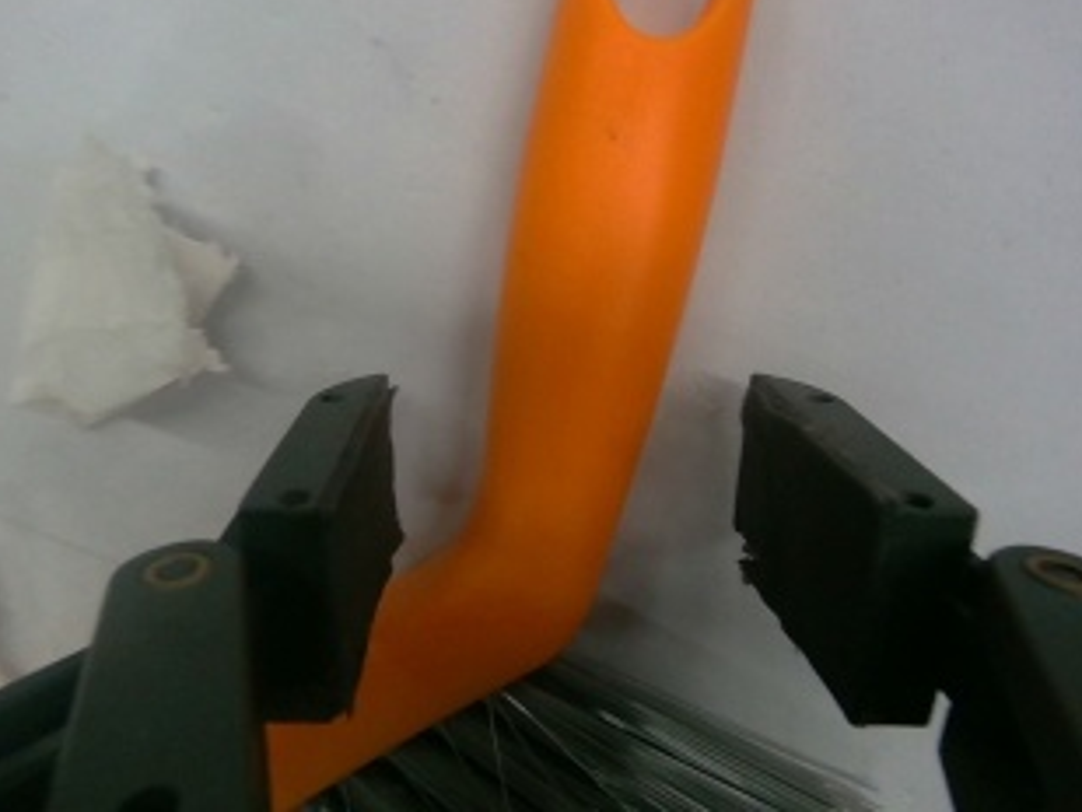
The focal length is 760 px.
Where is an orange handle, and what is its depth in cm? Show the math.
Location: (481, 610)
Opposite edges: (402, 739), (679, 35)
Apparent size = sqrt((679 - 402)^2 + (739 - 35)^2) = 757 px
True size: about 9.6 cm
Distance = focal length * true size / apparent size = 760 * 9.6 / 757 = 9.6 cm
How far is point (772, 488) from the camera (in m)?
0.086
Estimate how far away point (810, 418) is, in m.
0.081
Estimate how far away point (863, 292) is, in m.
0.108
